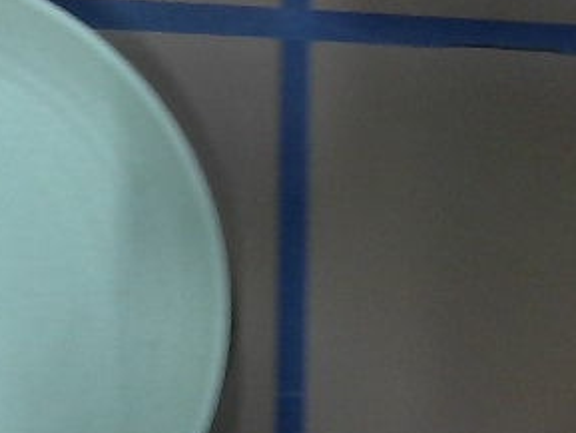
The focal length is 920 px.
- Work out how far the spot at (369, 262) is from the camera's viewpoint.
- About 30.2 cm
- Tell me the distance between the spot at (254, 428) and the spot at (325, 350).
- About 3.4 cm
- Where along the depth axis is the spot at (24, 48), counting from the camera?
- About 26.6 cm
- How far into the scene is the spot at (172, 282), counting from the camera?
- About 27.9 cm
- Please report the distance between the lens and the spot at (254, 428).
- About 29.9 cm
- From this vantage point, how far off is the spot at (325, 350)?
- About 30.2 cm
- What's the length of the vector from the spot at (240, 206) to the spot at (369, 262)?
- About 4.6 cm
